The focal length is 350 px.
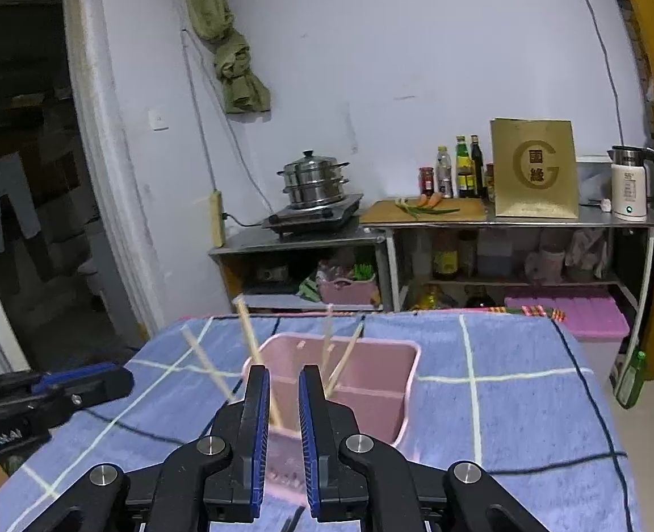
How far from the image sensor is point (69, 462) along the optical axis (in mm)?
329

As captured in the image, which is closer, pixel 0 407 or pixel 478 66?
pixel 0 407

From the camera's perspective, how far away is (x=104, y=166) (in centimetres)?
105.7

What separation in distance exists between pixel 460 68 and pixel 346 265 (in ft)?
3.281

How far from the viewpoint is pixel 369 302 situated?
1.299 metres

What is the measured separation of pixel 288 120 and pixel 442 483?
174.4 centimetres

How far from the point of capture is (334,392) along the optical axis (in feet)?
0.904

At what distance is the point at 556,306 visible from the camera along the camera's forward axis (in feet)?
3.881

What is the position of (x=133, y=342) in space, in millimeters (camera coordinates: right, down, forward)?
(-1166, 457, 1854)

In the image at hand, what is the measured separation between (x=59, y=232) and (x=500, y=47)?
3.549 m

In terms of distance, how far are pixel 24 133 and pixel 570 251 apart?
3709 millimetres

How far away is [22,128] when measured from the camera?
1.905m

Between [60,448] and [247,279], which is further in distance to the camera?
[247,279]

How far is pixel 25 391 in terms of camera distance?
5.91 inches

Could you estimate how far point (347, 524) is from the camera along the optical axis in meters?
0.253

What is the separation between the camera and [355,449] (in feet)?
0.252

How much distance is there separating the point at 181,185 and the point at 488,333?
1207mm

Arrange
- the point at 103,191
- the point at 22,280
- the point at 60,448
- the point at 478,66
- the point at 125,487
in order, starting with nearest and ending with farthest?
the point at 125,487, the point at 60,448, the point at 103,191, the point at 478,66, the point at 22,280

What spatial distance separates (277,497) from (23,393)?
0.837 feet

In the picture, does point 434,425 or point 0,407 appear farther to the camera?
point 434,425

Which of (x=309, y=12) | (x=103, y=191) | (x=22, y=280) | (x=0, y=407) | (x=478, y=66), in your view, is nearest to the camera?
(x=0, y=407)

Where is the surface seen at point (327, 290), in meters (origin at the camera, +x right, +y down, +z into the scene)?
(0.001, 0.092, 1.340)

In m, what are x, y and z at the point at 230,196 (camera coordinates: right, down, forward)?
(-0.434, -0.321, 1.542)
